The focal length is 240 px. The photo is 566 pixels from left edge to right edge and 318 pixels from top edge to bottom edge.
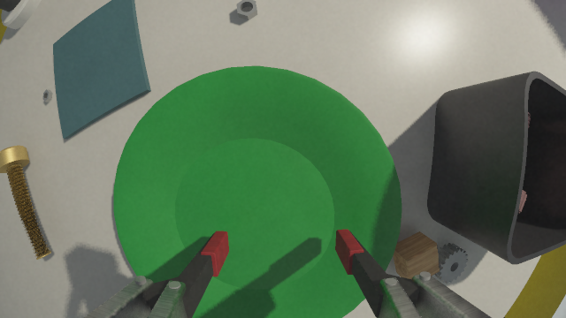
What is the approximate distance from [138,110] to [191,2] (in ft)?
0.284

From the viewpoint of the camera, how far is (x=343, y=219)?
5.91 inches

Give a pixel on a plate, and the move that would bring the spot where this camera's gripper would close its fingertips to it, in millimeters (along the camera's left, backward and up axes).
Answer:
[259,189], offset (14, -14, 30)

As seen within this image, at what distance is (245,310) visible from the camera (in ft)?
0.493

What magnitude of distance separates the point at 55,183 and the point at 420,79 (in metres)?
0.312

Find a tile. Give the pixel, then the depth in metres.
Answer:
(99, 66), 0.137 metres

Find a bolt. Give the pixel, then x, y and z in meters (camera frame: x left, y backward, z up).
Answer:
(21,195), at (0.237, -0.127, -0.033)

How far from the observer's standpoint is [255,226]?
0.497 feet

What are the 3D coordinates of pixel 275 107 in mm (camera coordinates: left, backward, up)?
(4, -137, 30)

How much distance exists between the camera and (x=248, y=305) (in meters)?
0.152

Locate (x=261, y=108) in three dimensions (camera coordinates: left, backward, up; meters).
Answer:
(0.012, -0.138, 0.029)

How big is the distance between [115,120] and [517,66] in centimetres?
36.3

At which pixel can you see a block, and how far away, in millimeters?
(416, 256), 134 millimeters

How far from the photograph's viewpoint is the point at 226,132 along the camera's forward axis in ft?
0.472

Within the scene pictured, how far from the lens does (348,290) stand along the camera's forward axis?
145mm

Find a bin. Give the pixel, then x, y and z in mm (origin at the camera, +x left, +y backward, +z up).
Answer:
[496,165], at (-111, -92, -3)

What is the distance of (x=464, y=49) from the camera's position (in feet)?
0.486

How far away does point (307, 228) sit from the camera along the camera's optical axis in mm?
152

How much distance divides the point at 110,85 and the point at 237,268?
0.522ft

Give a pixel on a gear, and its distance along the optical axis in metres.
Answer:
(447,259), 0.147 metres
